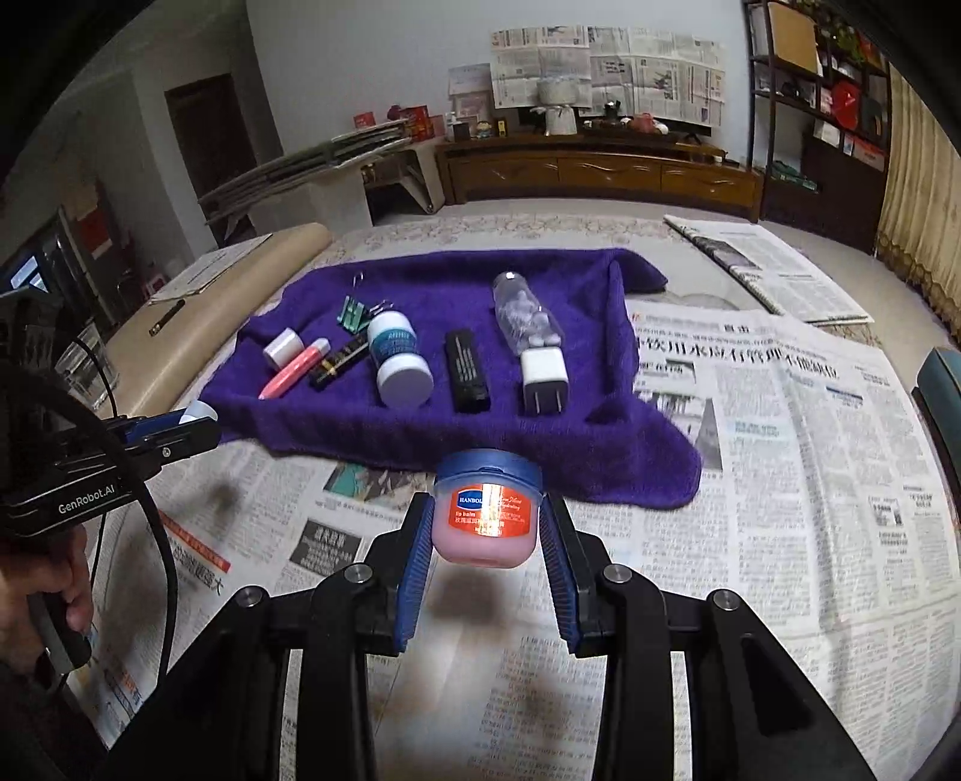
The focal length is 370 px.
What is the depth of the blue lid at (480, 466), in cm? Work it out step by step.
Actual span ≈ 3.3 cm
Opposite edges: (440, 462), (541, 473)
Span in pixels = sqrt((541 - 440)^2 + (473 - 462)^2) = 102 px
Depth = focal length * actual span / span in pixels = 370 * 3.3 / 102 = 12.0 cm
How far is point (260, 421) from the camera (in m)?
0.23
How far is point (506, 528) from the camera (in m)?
0.11
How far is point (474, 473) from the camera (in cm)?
11.4
